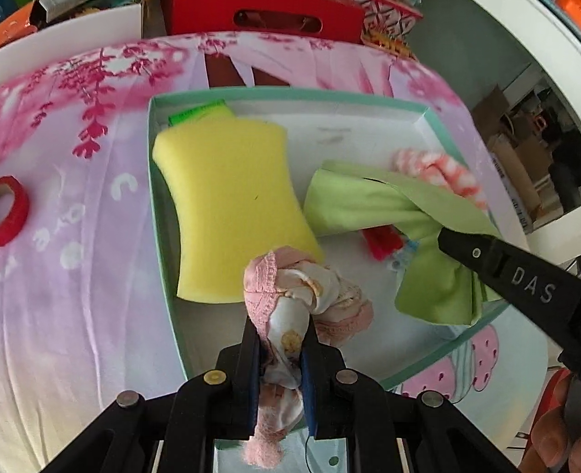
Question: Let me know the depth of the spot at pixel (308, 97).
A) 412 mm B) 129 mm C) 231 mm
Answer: C

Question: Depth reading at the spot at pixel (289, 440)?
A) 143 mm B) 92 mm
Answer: A

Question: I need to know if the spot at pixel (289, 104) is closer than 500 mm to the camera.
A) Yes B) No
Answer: A

